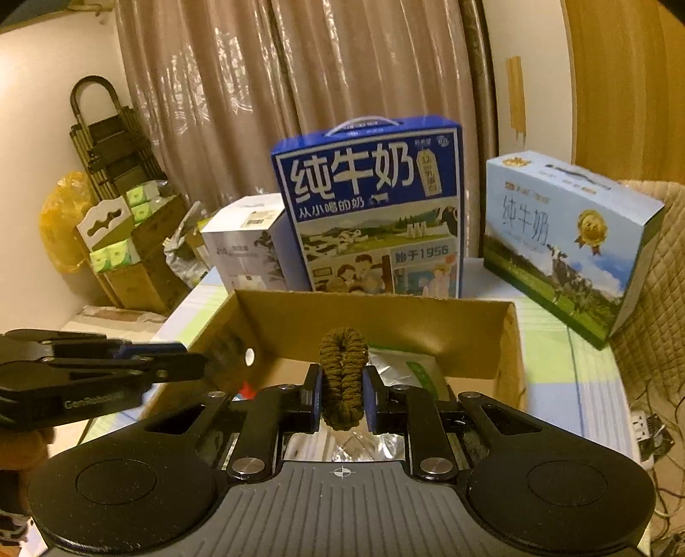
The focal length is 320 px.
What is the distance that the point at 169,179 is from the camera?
1.68 metres

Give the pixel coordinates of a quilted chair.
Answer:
(651, 300)

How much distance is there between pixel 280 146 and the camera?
0.36 metres

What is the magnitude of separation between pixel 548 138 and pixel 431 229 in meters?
0.41

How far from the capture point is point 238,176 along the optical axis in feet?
5.14

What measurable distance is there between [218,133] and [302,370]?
146.7cm

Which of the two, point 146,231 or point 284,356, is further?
point 146,231

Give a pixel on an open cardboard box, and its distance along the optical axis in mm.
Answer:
(371, 325), 363 mm

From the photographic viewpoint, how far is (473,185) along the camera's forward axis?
119.1cm

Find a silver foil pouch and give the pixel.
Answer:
(399, 363)

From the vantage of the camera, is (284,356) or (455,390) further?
(284,356)

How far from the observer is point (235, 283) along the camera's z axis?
504 millimetres

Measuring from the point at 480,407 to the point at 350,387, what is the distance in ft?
0.21

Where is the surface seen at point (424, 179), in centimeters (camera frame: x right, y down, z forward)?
(10.0, -14.1, 36.1)

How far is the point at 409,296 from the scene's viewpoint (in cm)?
32.3

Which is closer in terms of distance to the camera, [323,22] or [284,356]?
[284,356]

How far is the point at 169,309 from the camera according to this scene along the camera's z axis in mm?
1174

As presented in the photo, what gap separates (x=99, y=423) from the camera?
400 millimetres

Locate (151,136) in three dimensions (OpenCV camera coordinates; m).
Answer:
(-1.167, -0.985, 1.537)

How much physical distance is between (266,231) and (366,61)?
112.2cm
